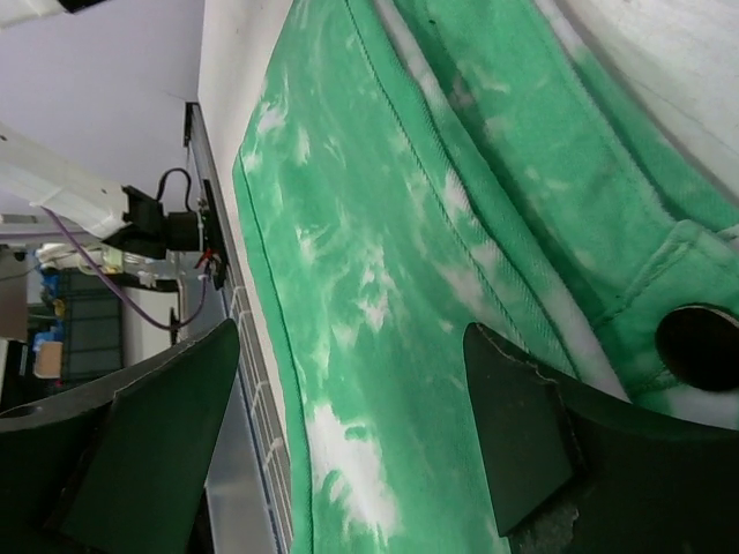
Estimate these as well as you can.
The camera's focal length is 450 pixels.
Project the fingertip-to-green cloth seen at (440, 176) vector onto the approach axis: how long is it? Answer in centimetres.
Answer: around 4.3 cm
Figure out whether the green cloth seen at (440, 176) lies left or right of the hand.
Answer: right
